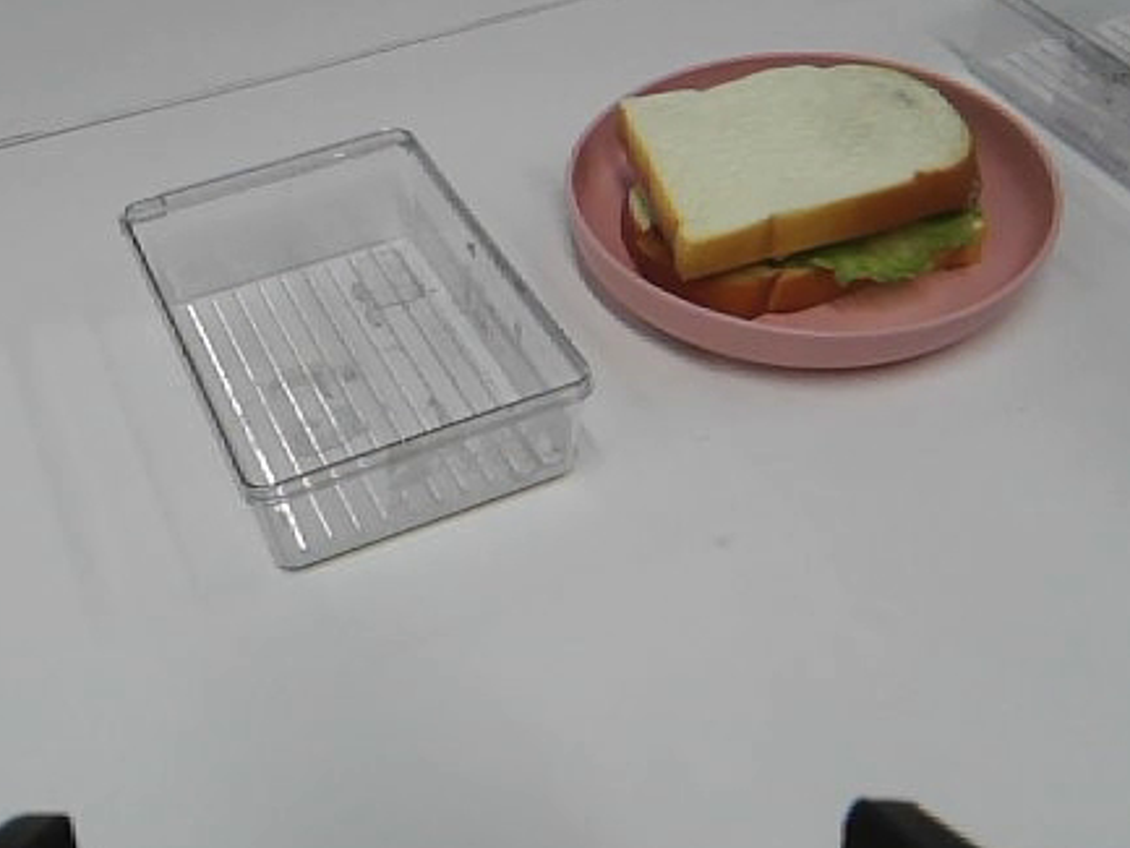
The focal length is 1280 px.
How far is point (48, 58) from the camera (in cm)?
72.7
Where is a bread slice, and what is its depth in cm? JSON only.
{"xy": [781, 160], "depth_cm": 53.2}
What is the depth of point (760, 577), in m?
0.458
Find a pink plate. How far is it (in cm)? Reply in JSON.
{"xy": [880, 322], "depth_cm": 53.3}
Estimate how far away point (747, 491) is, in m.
0.486
